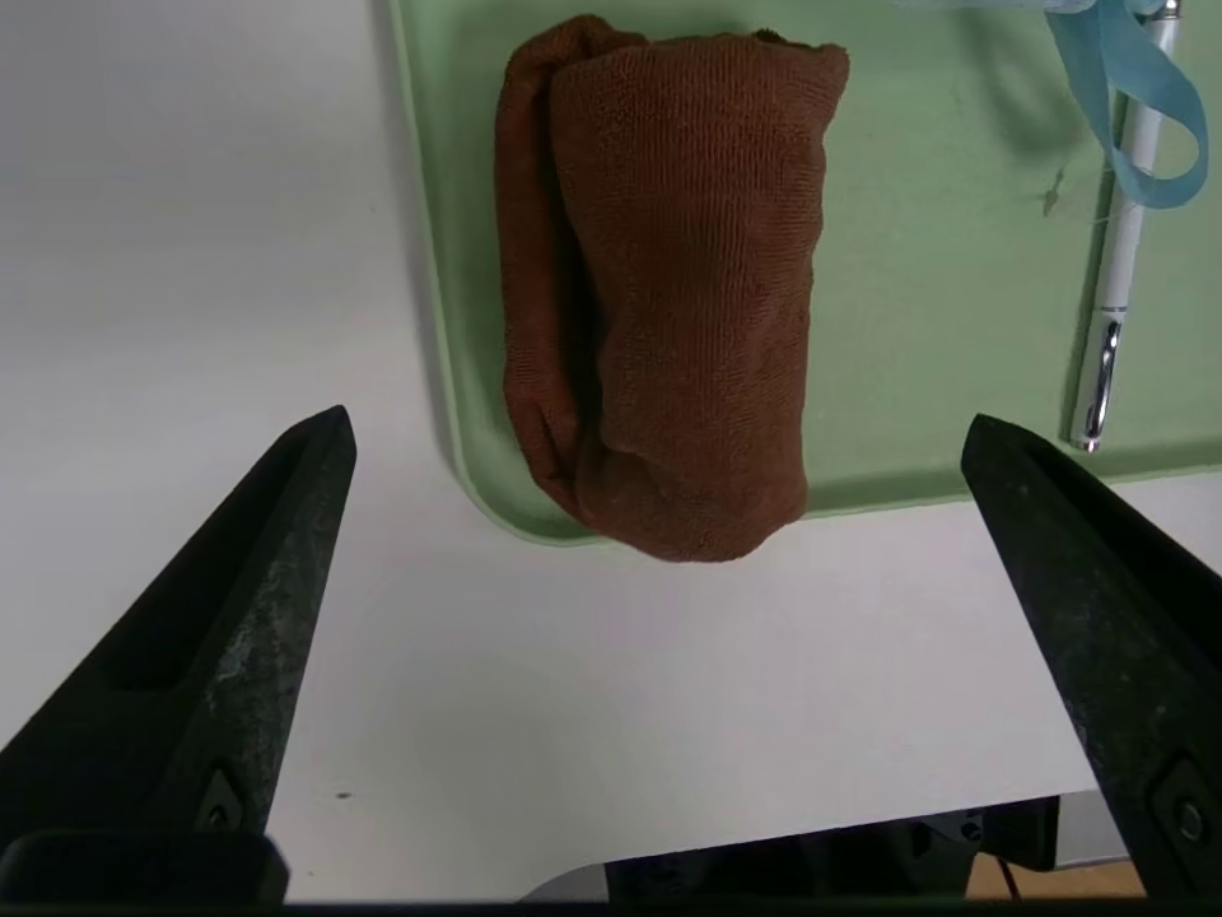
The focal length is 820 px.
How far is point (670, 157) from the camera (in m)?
0.17
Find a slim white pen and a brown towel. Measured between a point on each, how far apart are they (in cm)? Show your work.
Slim white pen: at (1141, 131), depth ≈ 24.5 cm
Brown towel: at (661, 163), depth ≈ 17.5 cm
Offset in the image plane ≈ 15.5 cm
Depth offset = 24.5 − 17.5 = 7.0 cm
Straight-line distance = √(offset in the image plane² + depth offset²) = √(15.5² + 7.0²) = 17.0 cm
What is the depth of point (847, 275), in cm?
25.4
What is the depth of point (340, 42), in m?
0.22
